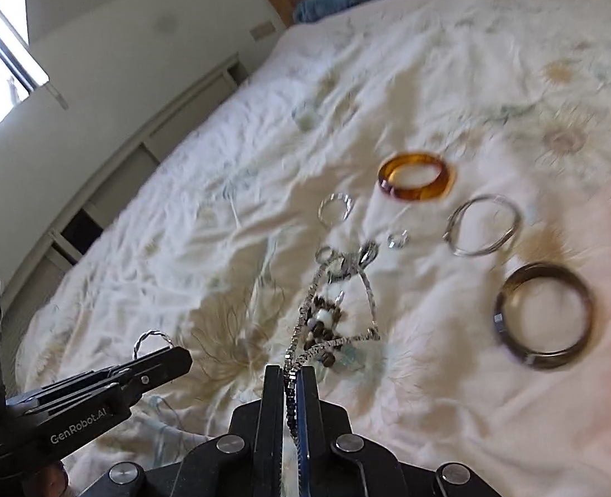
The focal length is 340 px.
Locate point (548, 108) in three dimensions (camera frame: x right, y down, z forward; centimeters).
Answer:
(29.2, -17.8, 31.2)

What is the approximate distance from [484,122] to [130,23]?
1863 millimetres

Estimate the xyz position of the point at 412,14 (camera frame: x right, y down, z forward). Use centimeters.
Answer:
(36.1, -78.7, 90.7)

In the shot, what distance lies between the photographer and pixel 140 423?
0.246 m

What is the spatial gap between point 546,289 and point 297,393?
0.198 m

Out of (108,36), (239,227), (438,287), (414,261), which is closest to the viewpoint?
(438,287)

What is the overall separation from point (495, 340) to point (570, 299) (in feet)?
0.212

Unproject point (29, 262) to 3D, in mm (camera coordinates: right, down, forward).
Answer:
(-1123, 19, 1066)

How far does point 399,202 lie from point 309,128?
295 mm

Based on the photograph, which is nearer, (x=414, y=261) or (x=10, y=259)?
(x=414, y=261)

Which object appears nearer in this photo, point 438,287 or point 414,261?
point 438,287

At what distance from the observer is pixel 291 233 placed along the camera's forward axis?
0.366 m

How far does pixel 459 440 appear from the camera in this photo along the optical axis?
16.4 centimetres

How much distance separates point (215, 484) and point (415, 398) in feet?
0.534

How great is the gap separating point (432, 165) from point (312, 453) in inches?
13.33

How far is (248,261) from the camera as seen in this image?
0.360 m

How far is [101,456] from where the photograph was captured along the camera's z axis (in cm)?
22.5

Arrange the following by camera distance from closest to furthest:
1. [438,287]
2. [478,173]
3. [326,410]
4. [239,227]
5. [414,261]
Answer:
[326,410], [438,287], [414,261], [478,173], [239,227]

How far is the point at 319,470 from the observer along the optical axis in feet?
0.227

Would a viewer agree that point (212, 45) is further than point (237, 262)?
Yes

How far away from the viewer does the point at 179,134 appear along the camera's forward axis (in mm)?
1694

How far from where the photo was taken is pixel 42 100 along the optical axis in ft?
3.477

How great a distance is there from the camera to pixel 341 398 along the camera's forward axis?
0.734 ft
